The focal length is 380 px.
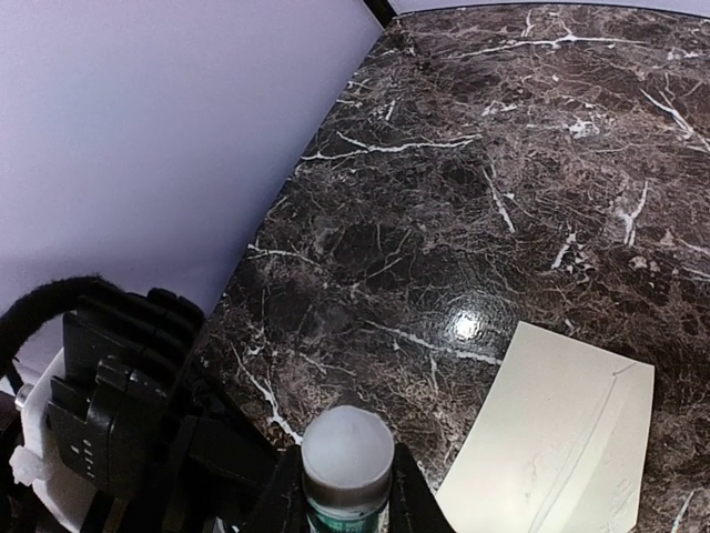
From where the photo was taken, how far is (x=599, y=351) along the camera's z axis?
0.251 m

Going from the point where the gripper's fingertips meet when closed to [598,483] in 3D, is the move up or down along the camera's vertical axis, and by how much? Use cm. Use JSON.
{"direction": "down", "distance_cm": 11.0}

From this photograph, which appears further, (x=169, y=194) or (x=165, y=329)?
(x=169, y=194)

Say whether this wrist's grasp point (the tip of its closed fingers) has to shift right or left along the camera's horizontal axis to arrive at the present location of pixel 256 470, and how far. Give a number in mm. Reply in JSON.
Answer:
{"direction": "left", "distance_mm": 32}

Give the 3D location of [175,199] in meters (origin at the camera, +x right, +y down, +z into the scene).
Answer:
(-0.245, -0.099, 0.511)

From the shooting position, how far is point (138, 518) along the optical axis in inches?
3.55

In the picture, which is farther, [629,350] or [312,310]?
[312,310]

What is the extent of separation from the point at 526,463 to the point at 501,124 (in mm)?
348

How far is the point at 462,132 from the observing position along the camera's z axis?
418mm

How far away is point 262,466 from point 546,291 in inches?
10.80

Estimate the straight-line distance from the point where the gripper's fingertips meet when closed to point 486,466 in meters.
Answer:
0.235

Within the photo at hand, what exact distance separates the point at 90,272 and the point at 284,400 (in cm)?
31.6

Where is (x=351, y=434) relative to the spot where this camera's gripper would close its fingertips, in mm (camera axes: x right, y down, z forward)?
(1, -15, -16)

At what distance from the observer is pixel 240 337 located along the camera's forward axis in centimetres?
50.3

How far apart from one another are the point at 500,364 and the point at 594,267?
11.8 centimetres

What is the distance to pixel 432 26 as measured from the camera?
1.768ft

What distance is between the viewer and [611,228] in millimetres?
279

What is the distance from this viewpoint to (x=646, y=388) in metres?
0.216

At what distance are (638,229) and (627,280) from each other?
0.049 meters

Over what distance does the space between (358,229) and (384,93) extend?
0.766 feet

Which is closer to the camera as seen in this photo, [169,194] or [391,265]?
[391,265]

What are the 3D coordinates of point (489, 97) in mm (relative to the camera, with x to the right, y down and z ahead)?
(179, -209, 413)

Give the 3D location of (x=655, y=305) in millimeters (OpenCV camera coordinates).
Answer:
(250, 31, 235)

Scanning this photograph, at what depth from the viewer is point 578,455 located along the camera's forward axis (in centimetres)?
22.8

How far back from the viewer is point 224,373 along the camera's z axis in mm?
494

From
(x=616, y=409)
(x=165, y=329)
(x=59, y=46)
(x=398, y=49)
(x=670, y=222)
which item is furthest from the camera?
(x=398, y=49)

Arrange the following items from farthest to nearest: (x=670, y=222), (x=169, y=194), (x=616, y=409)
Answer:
(x=169, y=194) > (x=670, y=222) > (x=616, y=409)
